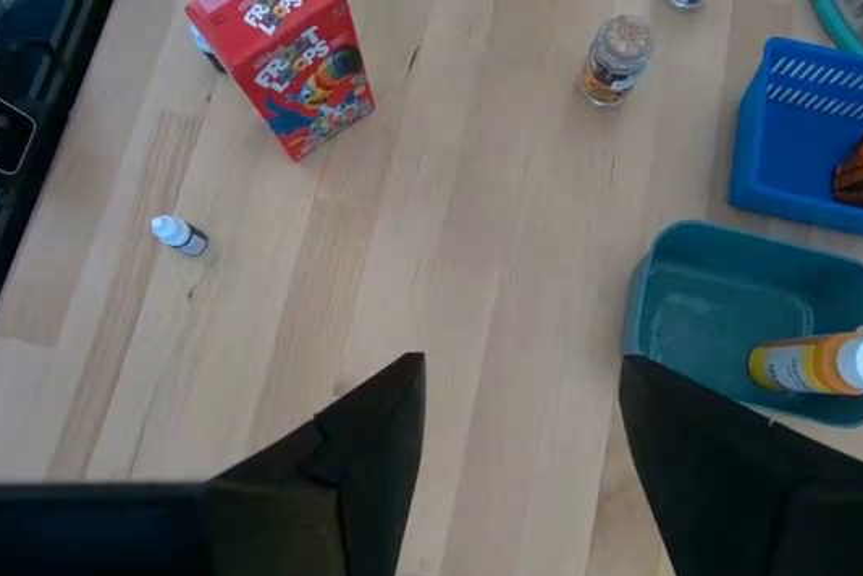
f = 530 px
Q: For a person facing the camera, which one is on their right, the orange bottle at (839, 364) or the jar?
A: the jar
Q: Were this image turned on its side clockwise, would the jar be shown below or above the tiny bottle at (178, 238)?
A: below
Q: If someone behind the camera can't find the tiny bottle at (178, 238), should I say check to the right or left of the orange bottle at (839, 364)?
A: left
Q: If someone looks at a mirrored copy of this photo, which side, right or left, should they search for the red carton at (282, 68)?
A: right
